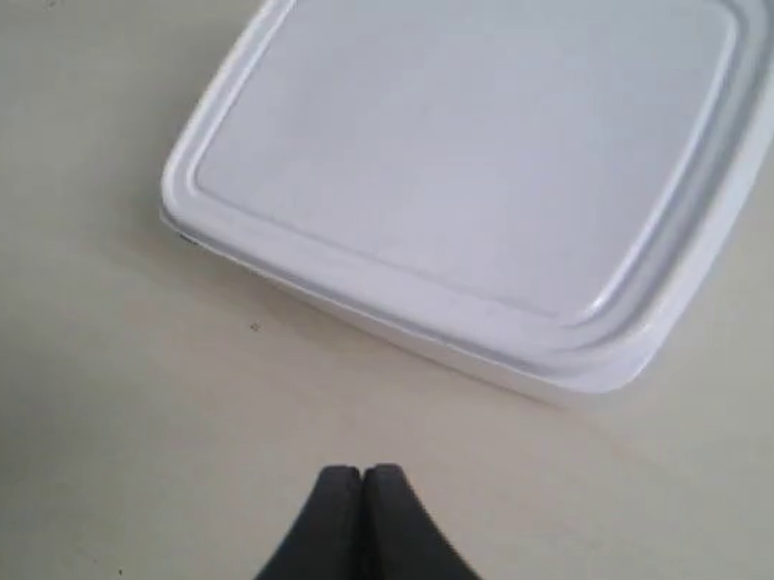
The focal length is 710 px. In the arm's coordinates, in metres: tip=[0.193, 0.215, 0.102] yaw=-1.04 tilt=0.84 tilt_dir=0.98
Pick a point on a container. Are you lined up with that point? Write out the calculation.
Container: at (472, 161)
Going straight down, the gripper lands at: (522, 562)
Gap right in the picture ≈ -0.008 m
Gap up in the picture ≈ 0.151 m
Picture right, in the arm's axes = (cos(yaw), sin(yaw)) = (cos(-1.04), sin(-1.04)) = (0.506, -0.862)
Picture up, in the arm's axes = (-sin(yaw), cos(yaw)) = (0.862, 0.506)
Move = gap right × picture right + gap up × picture up = -0.008 × (0.506, -0.862) + 0.151 × (0.862, 0.506) = (0.126, 0.083) m
Target = tip + move = (0.193, 0.215) + (0.126, 0.083) = (0.319, 0.298) m
Distance to move = √(0.126² + 0.083²) = 0.151 m
Lined up (within 0.02 m)? 0.151 ≥ 0.02, so no
